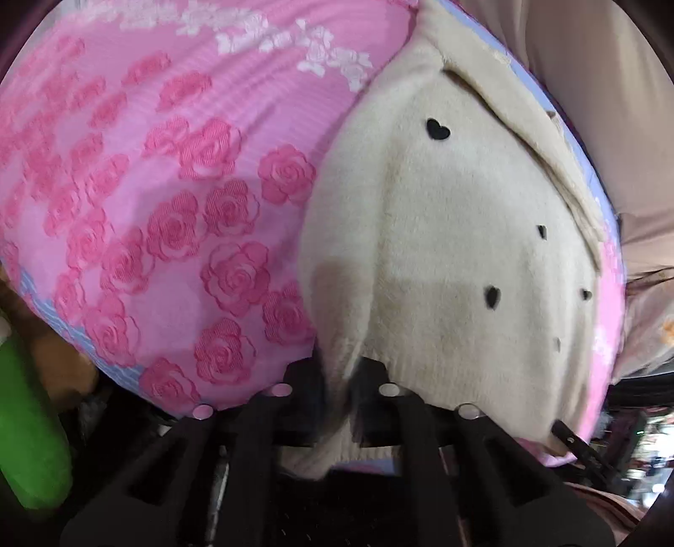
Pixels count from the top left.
Q1. For this image, determine the depth of the spot at column 287, row 395. Use a full sentence.
A1. Looking through the camera, the spot at column 287, row 395 is about 3.0 inches away.

Q2. What's the distance between the spot at column 298, row 401 and the spot at column 287, row 211? Use a full sentence.
A2. The actual distance between the spot at column 298, row 401 and the spot at column 287, row 211 is close to 4.1 inches.

Q3. Camera distance of the cream sweater at column 455, row 261? Use a full sentence.
A3. The photo places the cream sweater at column 455, row 261 at a depth of 5.9 inches.

Q4. Check whether the distance from the camera to the spot at column 156, row 149 is below 3 inches.
A4. No.

Q5. Which lies at a shorter distance from the camera: the spot at column 298, row 401 or the spot at column 212, row 397? Use a full sentence.
A5. Out of the spot at column 298, row 401 and the spot at column 212, row 397, closest to the camera is the spot at column 298, row 401.

Q6. Depth to the pink rose-patterned sheet at column 177, row 219, please. Use a full sentence.
A6. The distance from the camera to the pink rose-patterned sheet at column 177, row 219 is 4.8 inches.

